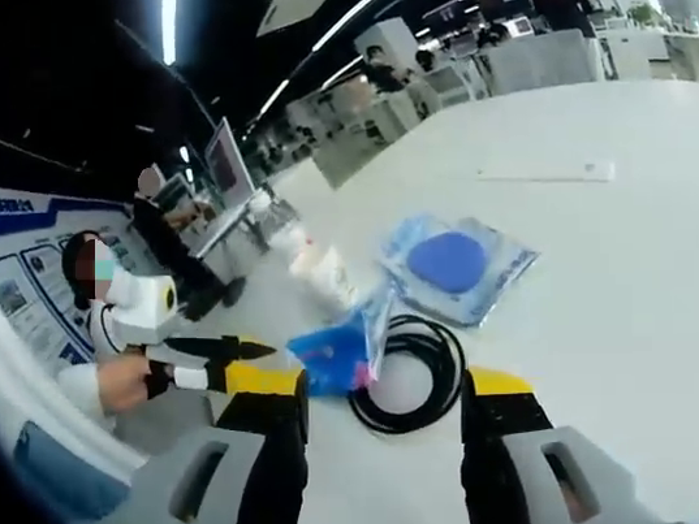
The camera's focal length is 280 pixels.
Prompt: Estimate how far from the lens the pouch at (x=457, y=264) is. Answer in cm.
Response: The pouch at (x=457, y=264) sits 28.9 cm from the camera.

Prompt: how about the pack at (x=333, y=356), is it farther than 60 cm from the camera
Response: no

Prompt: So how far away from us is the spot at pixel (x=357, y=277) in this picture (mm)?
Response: From the viewpoint of this photo, the spot at pixel (x=357, y=277) is 411 mm away.

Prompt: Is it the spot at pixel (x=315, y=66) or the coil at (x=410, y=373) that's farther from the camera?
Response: Of the spot at pixel (x=315, y=66) and the coil at (x=410, y=373), the one farther from the camera is the spot at pixel (x=315, y=66).

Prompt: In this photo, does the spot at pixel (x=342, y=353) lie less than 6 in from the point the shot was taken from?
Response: no

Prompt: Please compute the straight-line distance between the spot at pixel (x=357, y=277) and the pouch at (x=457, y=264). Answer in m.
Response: The straight-line distance between the spot at pixel (x=357, y=277) and the pouch at (x=457, y=264) is 0.164 m.

